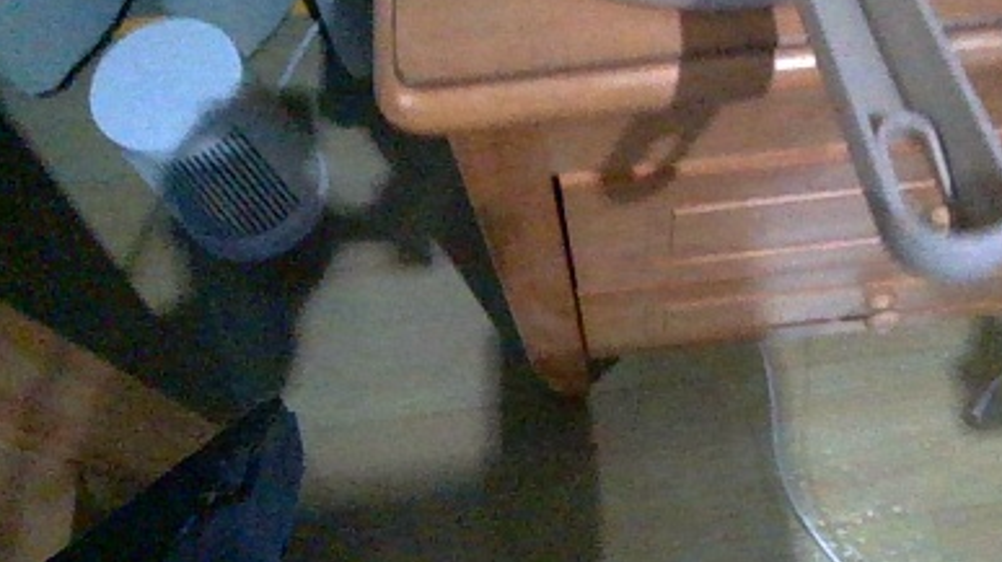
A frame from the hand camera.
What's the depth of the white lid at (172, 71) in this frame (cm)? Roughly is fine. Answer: Seen from the camera, the white lid at (172, 71) lies at a depth of 74 cm.
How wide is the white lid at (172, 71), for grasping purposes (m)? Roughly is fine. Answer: The white lid at (172, 71) is approximately 0.11 m in width.
